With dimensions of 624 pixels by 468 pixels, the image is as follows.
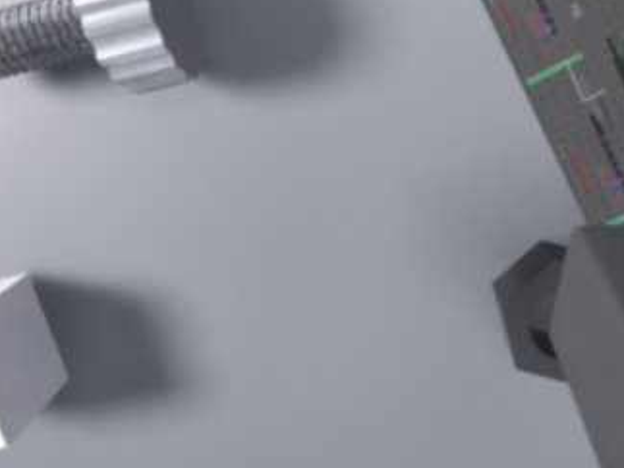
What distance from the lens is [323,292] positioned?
0.649 ft

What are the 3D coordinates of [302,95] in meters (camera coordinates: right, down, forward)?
(-0.002, -0.037, 0.181)

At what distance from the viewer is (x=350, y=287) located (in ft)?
0.645

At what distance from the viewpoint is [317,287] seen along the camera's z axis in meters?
0.198

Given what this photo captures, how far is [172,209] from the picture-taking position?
19.5cm

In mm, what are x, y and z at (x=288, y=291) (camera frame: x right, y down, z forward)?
(-6, 16, 199)

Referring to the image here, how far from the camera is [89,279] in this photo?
0.204 meters

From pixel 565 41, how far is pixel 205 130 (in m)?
0.842

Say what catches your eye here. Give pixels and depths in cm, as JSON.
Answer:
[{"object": "nut", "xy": [518, 304], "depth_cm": 17.5}]

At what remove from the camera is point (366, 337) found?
0.201 metres

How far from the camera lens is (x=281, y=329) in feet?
0.666

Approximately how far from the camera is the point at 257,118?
0.185m
